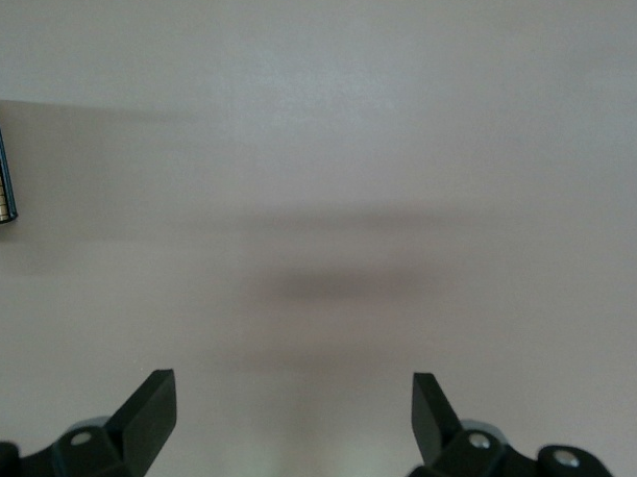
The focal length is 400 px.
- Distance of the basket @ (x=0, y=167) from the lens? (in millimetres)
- about 528 mm
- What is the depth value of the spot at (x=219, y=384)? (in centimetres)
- about 60 cm
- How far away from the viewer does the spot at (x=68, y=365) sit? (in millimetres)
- about 599 mm
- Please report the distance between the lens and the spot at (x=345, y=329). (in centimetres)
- about 58 cm
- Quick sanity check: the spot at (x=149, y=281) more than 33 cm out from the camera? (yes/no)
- yes
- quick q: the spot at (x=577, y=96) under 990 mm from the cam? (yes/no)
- yes
